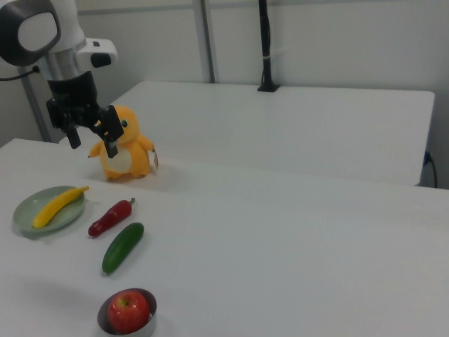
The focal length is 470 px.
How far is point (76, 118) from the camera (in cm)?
85.3
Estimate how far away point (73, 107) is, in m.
0.803
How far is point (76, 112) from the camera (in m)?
0.841
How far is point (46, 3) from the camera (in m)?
0.678
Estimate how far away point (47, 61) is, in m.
0.746
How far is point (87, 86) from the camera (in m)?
0.799
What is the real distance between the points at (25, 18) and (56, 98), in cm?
18.1
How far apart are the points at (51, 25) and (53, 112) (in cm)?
22.3
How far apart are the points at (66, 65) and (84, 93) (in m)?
0.060
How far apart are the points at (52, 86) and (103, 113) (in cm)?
9.4
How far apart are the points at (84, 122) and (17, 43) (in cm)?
21.4
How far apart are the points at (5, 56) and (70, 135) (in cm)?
26.7
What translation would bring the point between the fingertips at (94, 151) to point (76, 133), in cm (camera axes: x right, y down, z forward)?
-3.8, -3.5, 0.7
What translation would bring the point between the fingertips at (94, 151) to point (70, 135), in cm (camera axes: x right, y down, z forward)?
-4.5, -2.9, -0.4
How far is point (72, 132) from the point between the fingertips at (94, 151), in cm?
5.6
